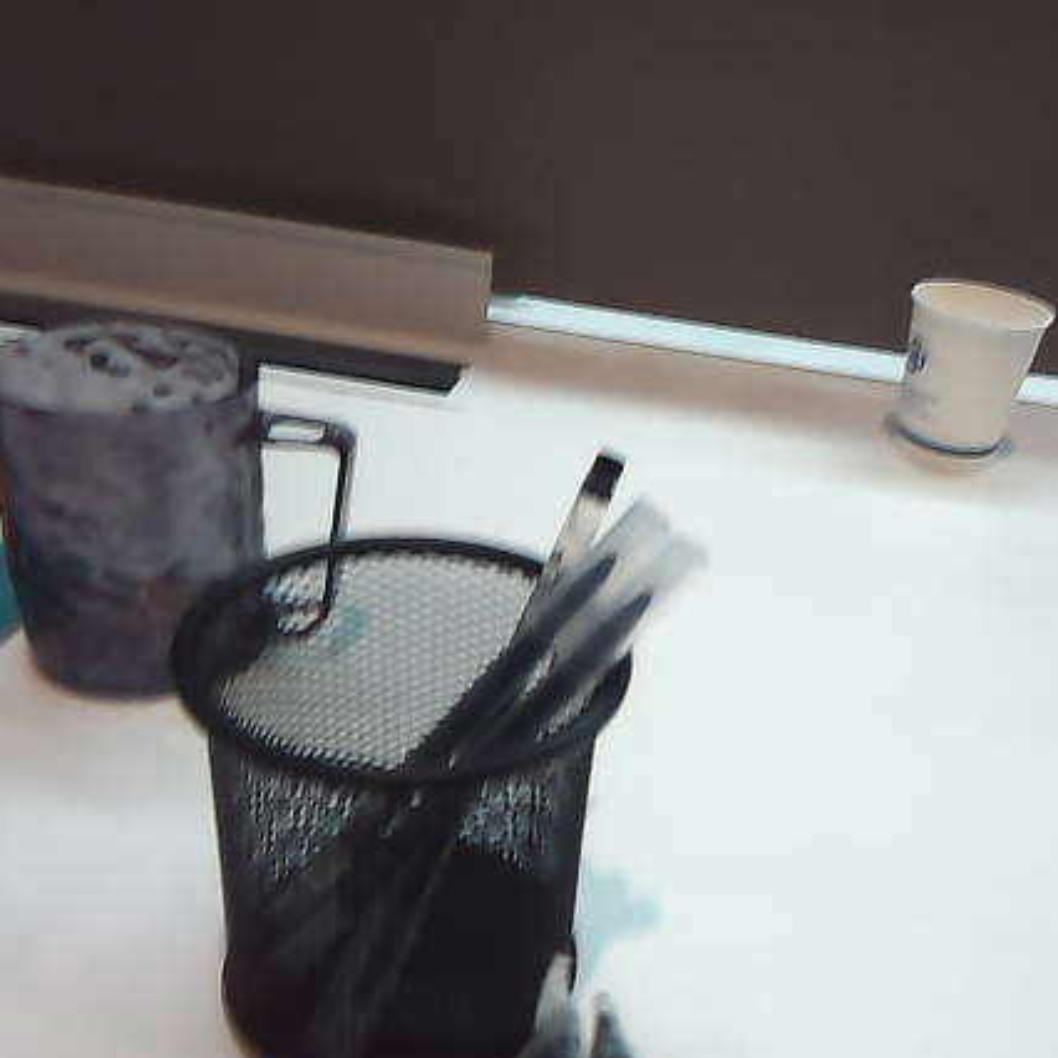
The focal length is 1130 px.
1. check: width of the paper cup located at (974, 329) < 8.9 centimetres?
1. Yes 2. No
1
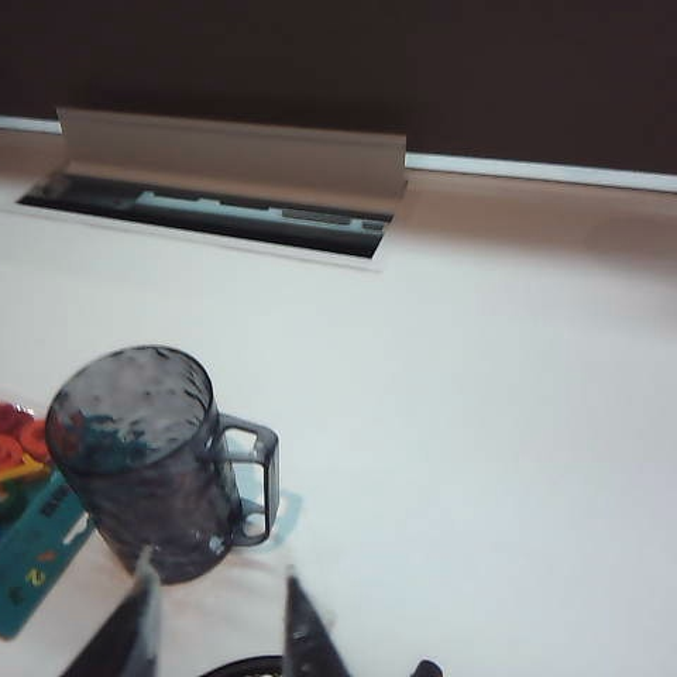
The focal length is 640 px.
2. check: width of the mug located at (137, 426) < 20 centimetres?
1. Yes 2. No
1
